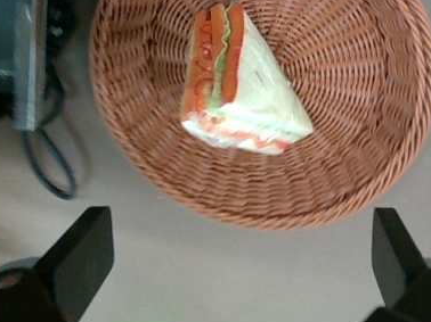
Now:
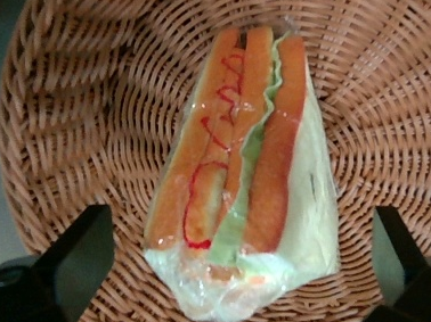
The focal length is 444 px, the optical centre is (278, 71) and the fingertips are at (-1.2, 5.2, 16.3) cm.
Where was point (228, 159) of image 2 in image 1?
[210, 75]
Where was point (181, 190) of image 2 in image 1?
[192, 94]
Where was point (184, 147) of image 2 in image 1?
[189, 77]
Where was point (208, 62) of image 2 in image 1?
[193, 33]
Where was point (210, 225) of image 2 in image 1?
[206, 103]
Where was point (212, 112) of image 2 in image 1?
[200, 57]
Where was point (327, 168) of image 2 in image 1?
[276, 71]
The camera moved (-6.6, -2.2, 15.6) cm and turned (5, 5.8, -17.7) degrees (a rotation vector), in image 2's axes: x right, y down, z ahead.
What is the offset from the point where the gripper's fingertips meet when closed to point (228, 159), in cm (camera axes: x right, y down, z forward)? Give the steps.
Same point in image 1: (210, 75)
Lens distortion: small
With the camera's turn undone = (210, 75) rotated by (-5, -5.8, 17.7) degrees = (160, 85)
Shift in y = 85 - 159 = -74 px
Pixels from centre = 85 - 71 = 14 px
Depth = (focal length * move down - pixels from centre * move ahead) / shift = (444 * (-2.2) - 14 * 15.6) / (-74) = (-976.8 - 218.4) / (-74) = -1195.2 / (-74) = 16.2 cm
Right of the camera = (x - centre x) * depth / focal length = (228 - 278) * 16.2 / 444 = -1.8 cm
Down from the camera = (y - centre y) * depth / focal length = (159 - 71) * 16.2 / 444 = 3.2 cm
From the fingertips = (right, down, depth) - fingertips = (-1.8, 3.2, 16.2) - (-1.2, 5.2, 16.3) = (-0.6, -2.0, -0.1) cm
Would the fingertips close on that exact spot? no
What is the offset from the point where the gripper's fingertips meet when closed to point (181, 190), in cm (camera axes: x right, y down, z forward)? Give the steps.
Same point in image 1: (192, 94)
Lens distortion: small
With the camera's turn undone = (192, 94) rotated by (-5, -5.8, 17.7) degrees = (135, 98)
Shift in y = 98 - 190 = -92 px
Pixels from centre = 98 - 71 = 27 px
Depth = (focal length * move down - pixels from centre * move ahead) / shift = (444 * (-2.2) - 27 * 15.6) / (-92) = (-976.8 - 421.2) / (-92) = -1398 / (-92) = 15.2 cm
Right of the camera = (x - centre x) * depth / focal length = (181 - 278) * 15.2 / 444 = -3.3 cm
Down from the camera = (y - centre y) * depth / focal length = (190 - 71) * 15.2 / 444 = 4.1 cm
From the fingertips = (right, down, depth) - fingertips = (-3.3, 4.1, 15.2) - (-1.2, 5.2, 16.3) = (-2.1, -1.1, -1.1) cm
Would the fingertips close on that exact spot? maybe
